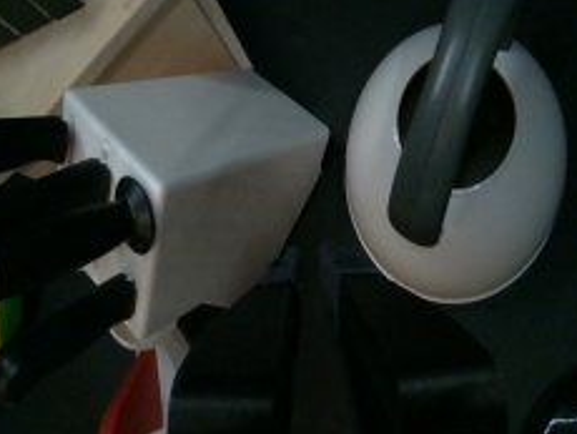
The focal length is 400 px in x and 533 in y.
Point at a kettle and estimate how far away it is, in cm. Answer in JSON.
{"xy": [460, 149], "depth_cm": 14.5}
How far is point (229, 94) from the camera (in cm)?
23.7
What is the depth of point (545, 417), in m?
0.213
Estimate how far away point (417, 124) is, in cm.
14.9
